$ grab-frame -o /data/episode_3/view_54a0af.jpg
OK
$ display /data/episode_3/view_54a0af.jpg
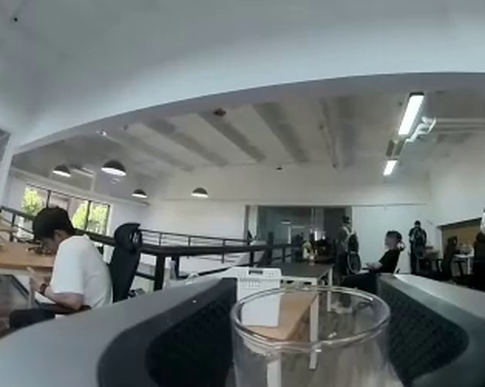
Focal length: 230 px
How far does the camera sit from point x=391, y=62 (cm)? Approx. 113 cm
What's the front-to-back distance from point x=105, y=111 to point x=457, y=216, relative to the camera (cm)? Approx. 133 cm
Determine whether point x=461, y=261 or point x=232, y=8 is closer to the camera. Point x=232, y=8
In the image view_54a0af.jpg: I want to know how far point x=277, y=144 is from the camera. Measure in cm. Approx. 650 cm
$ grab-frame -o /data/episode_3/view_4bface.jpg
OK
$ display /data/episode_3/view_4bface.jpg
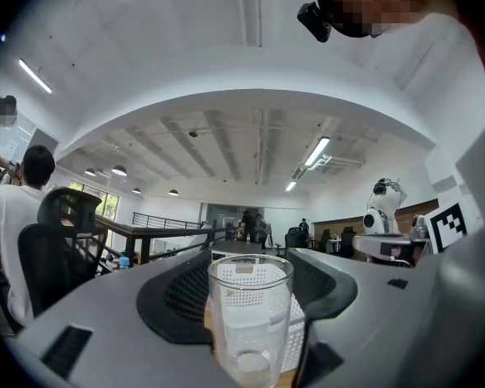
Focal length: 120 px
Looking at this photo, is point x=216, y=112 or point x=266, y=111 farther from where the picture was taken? Point x=216, y=112
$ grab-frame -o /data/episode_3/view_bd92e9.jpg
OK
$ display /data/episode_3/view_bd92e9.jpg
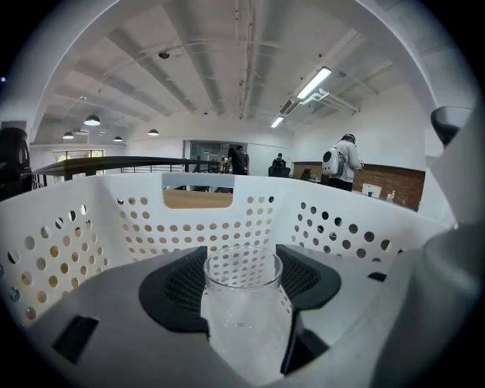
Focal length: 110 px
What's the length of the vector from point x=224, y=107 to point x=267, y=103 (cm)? Approx. 212 cm
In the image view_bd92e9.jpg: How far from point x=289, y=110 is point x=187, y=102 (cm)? Approx. 442 cm
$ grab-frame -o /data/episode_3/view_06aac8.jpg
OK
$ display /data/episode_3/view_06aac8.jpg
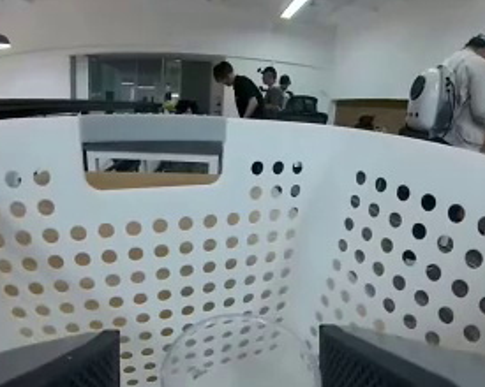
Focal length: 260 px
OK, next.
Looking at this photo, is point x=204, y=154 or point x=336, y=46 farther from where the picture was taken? Point x=336, y=46
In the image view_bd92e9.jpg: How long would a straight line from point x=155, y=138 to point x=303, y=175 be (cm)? Approx. 799 cm
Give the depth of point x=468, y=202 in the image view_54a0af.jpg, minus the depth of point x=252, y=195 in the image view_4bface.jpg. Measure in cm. -345 cm
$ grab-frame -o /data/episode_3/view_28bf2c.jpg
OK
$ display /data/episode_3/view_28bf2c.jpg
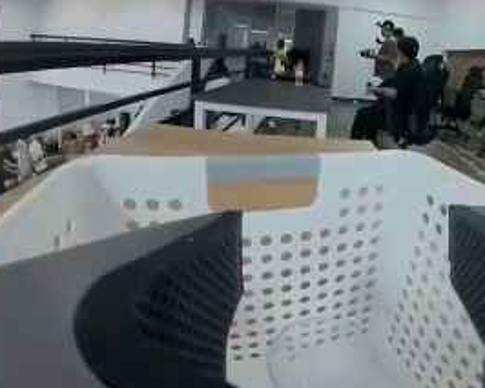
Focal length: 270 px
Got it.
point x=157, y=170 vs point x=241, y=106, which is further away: Point x=241, y=106
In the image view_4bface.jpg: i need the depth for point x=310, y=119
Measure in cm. Approx. 242 cm
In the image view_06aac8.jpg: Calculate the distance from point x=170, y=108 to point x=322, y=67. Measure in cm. Approx. 413 cm
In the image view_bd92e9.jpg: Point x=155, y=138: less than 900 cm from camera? Yes
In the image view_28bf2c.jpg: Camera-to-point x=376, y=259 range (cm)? Approx. 25 cm
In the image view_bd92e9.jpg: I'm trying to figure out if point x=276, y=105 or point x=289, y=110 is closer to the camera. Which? Point x=289, y=110
